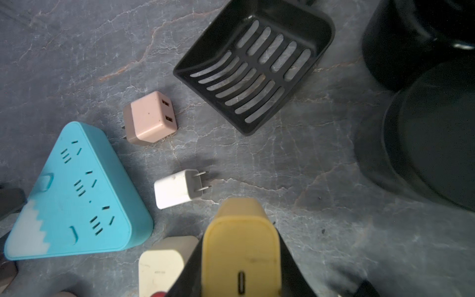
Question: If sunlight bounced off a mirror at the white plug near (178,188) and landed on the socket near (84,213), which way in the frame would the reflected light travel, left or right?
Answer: left

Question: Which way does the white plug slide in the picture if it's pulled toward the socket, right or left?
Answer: left

